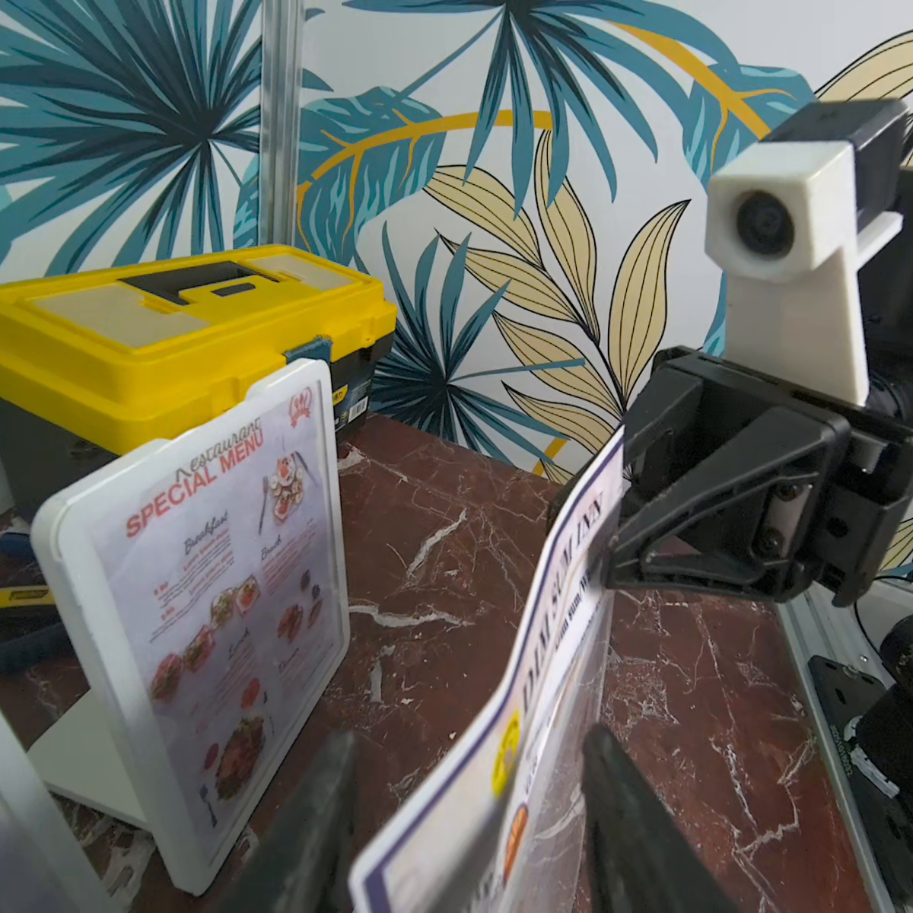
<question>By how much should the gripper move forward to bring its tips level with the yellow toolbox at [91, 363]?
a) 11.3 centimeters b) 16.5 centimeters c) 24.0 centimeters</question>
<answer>c</answer>
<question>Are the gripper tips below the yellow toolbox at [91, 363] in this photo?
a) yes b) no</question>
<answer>a</answer>
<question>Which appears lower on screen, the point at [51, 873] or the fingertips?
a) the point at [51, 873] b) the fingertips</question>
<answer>a</answer>
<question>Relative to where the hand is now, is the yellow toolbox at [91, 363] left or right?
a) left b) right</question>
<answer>a</answer>
